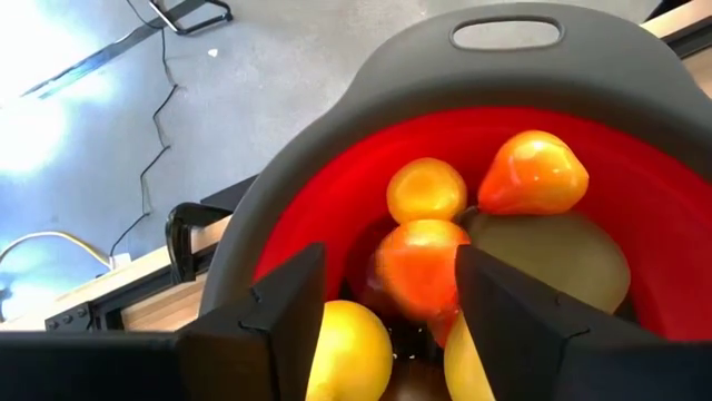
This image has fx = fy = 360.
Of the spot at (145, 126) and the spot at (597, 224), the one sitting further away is the spot at (145, 126).
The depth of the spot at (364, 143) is 0.14 m.
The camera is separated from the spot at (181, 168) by 1.45 m.
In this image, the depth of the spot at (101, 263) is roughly 1.48 m.
